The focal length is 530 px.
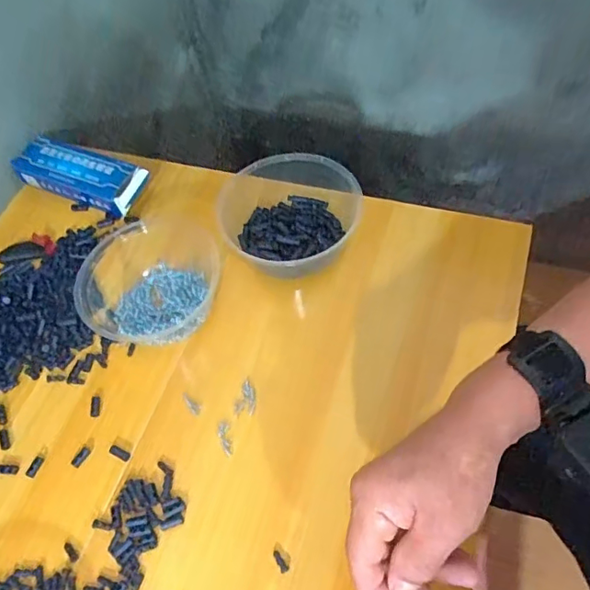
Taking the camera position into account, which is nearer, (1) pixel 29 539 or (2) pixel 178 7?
(1) pixel 29 539

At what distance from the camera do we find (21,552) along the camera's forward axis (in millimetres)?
420

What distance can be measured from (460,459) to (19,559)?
1.181 ft

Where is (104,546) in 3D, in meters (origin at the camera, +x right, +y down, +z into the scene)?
(-0.153, 0.202, 0.416)

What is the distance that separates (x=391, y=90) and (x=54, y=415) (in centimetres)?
73.8

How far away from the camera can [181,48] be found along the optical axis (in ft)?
2.866

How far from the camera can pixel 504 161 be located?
101.1 centimetres

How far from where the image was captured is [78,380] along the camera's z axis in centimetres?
49.9

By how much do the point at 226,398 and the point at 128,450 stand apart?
0.315 feet

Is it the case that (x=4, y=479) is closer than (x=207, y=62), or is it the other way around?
(x=4, y=479)

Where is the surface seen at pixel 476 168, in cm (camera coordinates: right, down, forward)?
(35.3, -24.4, 103.8)

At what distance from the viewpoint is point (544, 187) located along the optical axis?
40.65 inches

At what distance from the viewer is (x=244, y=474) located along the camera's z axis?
436 mm

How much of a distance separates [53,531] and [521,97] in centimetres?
89.5

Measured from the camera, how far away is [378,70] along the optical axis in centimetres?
88.9

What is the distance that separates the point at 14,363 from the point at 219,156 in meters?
0.581

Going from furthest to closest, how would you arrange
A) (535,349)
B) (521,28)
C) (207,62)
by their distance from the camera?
(207,62) → (521,28) → (535,349)

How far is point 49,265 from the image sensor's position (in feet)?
1.868

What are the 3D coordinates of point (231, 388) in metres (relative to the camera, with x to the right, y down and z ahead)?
(-0.058, 0.086, 0.480)

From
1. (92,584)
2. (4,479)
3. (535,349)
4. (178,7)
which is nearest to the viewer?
(535,349)

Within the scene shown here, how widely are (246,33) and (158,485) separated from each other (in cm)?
74.5

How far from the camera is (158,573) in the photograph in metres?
0.402

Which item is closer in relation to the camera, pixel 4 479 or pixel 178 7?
pixel 4 479
